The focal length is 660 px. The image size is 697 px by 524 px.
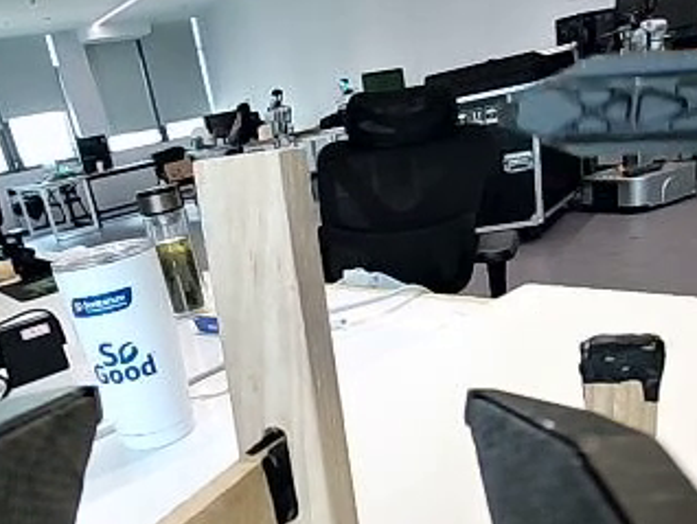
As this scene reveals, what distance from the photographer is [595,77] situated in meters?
0.225

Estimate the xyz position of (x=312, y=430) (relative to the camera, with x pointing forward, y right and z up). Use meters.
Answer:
(0.207, -0.011, -0.054)

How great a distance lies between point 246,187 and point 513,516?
153mm

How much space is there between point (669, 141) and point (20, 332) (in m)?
0.740

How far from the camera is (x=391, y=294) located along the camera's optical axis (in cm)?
84.9

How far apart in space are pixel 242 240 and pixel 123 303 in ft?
1.080

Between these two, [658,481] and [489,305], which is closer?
[658,481]

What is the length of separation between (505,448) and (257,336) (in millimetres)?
139

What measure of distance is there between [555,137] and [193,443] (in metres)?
0.405

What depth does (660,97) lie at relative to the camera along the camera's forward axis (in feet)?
0.730

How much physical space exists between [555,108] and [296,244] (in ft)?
0.306

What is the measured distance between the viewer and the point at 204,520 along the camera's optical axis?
0.571ft

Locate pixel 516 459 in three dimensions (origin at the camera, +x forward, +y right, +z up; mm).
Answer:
(83, 21, -25)

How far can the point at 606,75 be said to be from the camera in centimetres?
22.4

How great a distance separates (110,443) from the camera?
56.0cm

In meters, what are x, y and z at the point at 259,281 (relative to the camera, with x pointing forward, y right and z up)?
(0.215, -0.029, -0.007)

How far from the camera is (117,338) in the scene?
0.513 metres

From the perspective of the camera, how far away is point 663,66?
0.221 metres

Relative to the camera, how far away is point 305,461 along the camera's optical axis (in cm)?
20.9
